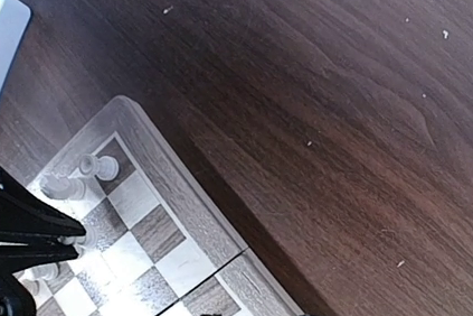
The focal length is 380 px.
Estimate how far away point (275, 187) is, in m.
0.26
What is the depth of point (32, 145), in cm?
30.1
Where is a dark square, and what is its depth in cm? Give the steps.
Pixel: (155, 231)
Endpoints: (145, 217), (169, 250)
Size in pixels = √((169 − 145)² + (250 − 217)²) = 41 px
True size ≈ 2.7 cm
Distance = focal length × true size ÷ size in pixels = 380 × 2.7 ÷ 41 = 25.0 cm
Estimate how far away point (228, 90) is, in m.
0.28
